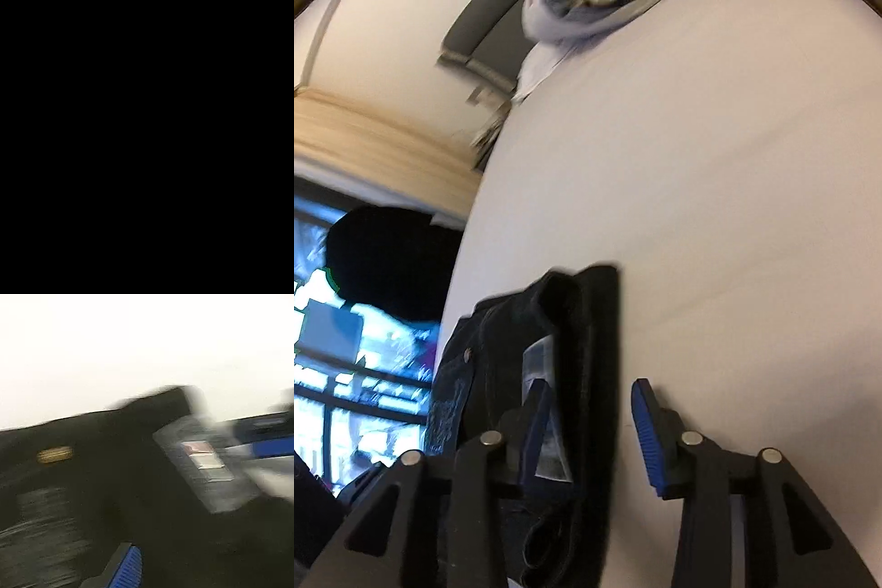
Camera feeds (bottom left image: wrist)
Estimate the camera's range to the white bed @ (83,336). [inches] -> About 17.0 in.
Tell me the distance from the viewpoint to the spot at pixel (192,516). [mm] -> The spot at pixel (192,516) sits about 223 mm away.
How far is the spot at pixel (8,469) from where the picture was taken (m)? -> 0.244 m from the camera.
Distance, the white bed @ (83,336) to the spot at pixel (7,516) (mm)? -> Around 299 mm.
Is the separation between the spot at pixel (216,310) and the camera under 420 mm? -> no
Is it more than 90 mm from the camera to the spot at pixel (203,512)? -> yes
